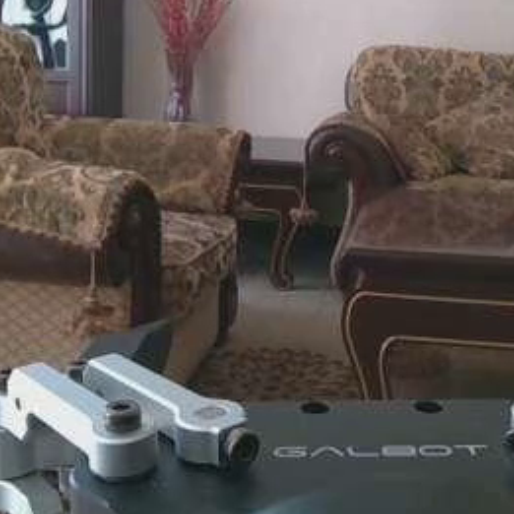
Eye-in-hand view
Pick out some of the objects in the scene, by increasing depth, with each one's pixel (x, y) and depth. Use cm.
- wooden side table: [272, 182]; 296.9 cm
- glass vase: [178, 107]; 360.9 cm

